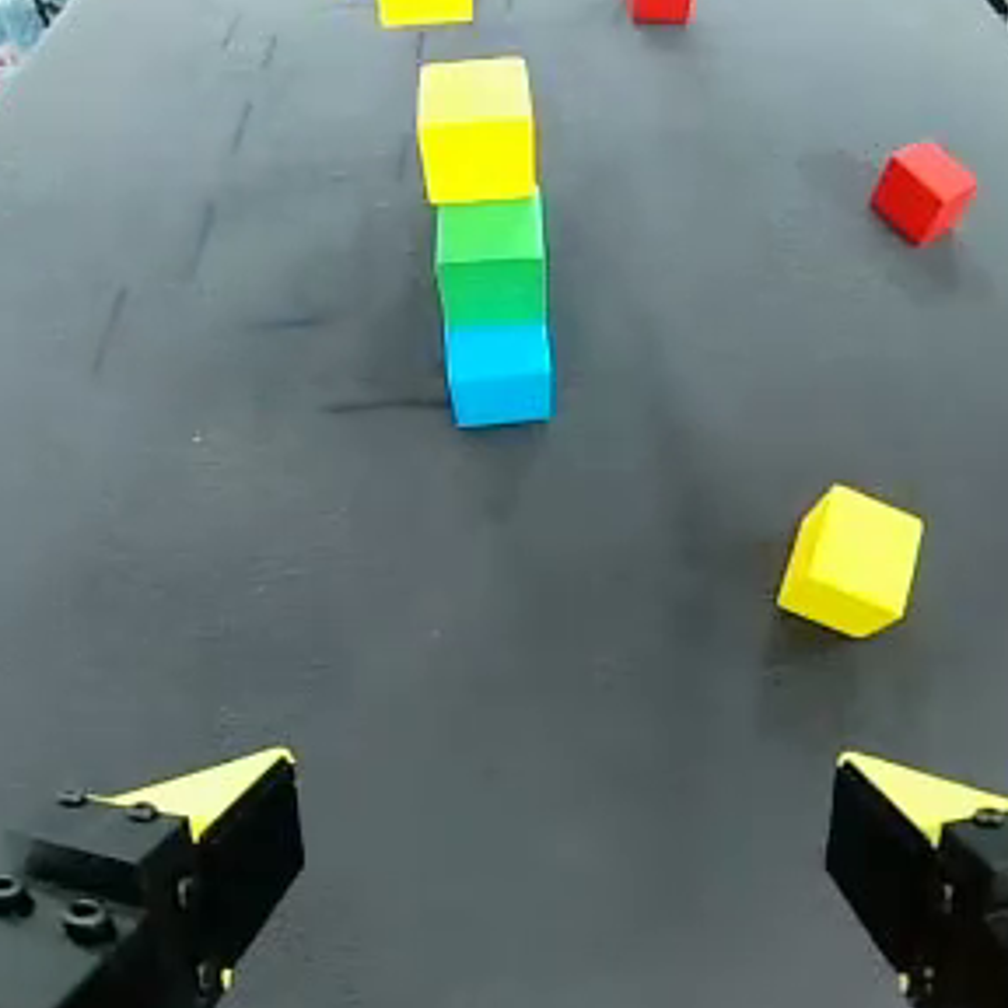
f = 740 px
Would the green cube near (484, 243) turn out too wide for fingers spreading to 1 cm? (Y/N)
Y
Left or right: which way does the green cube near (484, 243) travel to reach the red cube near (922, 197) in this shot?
right
